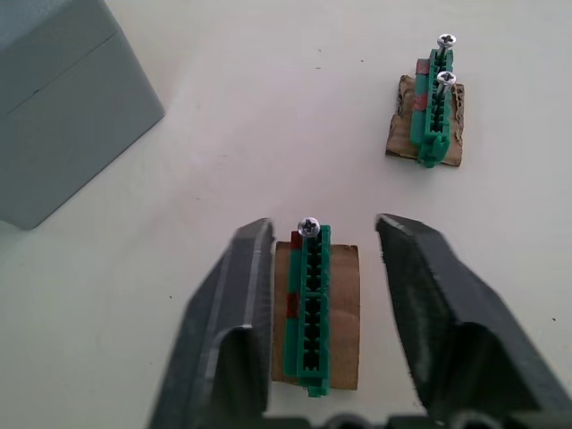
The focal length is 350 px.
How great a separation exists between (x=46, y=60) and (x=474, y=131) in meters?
0.15

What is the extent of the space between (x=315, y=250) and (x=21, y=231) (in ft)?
0.36

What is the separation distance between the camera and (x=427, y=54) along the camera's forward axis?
0.15m

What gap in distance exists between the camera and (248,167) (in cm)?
13.5

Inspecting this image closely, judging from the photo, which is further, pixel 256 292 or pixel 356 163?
pixel 356 163

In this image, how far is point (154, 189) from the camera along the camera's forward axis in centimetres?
13.4

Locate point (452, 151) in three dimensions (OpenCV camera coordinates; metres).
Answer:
(0.062, -0.022, 0.129)

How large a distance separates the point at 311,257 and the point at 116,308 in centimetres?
6.5

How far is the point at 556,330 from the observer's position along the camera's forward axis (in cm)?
10.1

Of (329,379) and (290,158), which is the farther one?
(290,158)

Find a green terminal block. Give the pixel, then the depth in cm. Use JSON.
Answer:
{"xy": [311, 304], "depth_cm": 10.2}

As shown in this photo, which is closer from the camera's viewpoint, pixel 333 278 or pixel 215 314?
pixel 215 314

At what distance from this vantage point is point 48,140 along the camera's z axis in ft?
0.38

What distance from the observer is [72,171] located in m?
0.13

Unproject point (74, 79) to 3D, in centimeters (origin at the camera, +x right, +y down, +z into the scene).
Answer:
(-6.6, -4.1, 10.9)

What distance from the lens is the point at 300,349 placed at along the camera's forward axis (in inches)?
3.77

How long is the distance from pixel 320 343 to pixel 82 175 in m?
0.11

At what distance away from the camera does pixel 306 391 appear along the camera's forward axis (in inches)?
3.95
